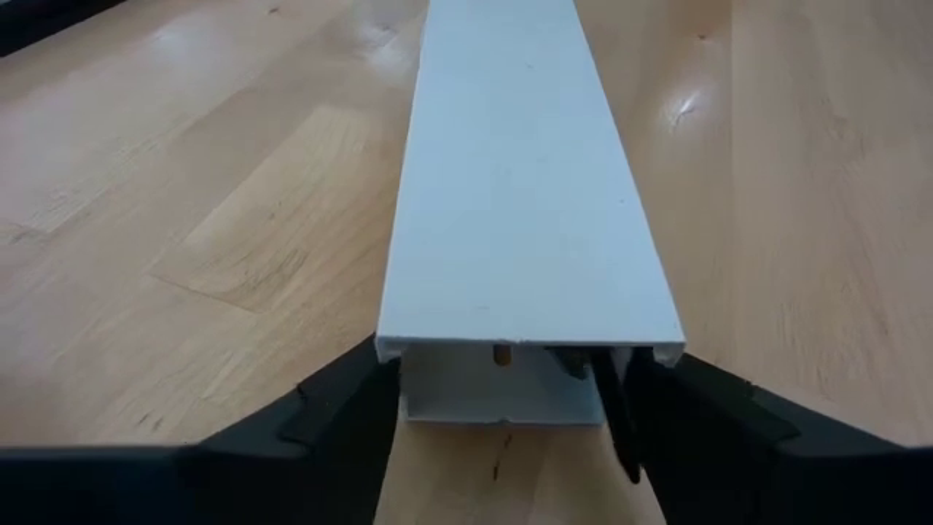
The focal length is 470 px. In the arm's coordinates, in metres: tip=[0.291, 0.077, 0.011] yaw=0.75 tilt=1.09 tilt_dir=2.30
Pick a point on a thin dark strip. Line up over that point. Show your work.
Thin dark strip: pixel (613, 425)
Going straight down, the gripper lands at: (513, 349)
Gap right in the image ≈ 0.020 m
Gap up in the image ≈ -0.018 m
Image right, in the arm's axes = (cos(yaw), sin(yaw)) = (cos(0.75), sin(0.75)) = (0.732, 0.682)
Image up, in the arm's axes = (-sin(yaw), cos(yaw)) = (-0.682, 0.732)
Move = gap right · image right + gap up · image up = 0.020 · (0.732, 0.682) + (-0.018) · (-0.682, 0.732) = (0.027, 0.000) m
New position = tip + move = (0.291, 0.077) + (0.027, 0.000) = (0.318, 0.077) m
Distance to move = √(0.027² + 0.000²) = 0.027 m
Lined up to begin with (within 0.02 m)? 0.027 ≥ 0.02, so no
